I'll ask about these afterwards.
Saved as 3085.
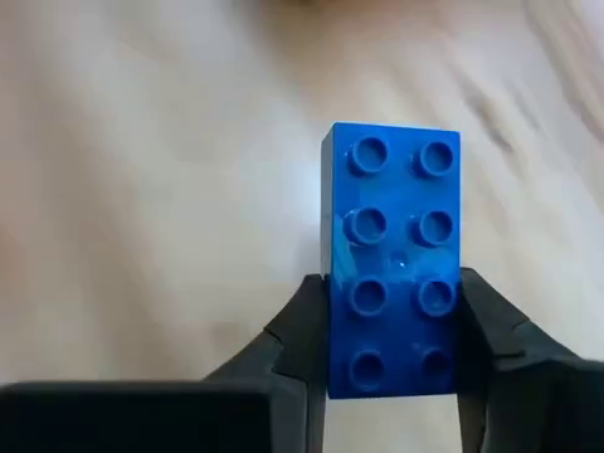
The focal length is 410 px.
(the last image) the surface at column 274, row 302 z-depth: 179 mm
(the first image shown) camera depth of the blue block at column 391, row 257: 91 mm
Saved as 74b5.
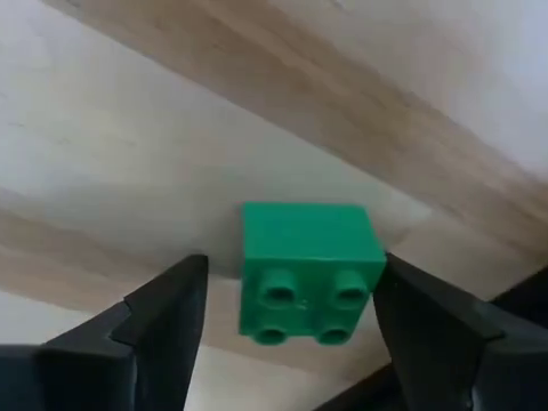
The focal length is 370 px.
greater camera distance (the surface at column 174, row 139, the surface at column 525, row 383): the surface at column 174, row 139
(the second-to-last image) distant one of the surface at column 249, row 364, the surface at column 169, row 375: the surface at column 169, row 375
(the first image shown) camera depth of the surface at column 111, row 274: 182 mm
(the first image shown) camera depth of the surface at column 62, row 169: 191 mm
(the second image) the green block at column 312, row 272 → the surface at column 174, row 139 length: 43 mm
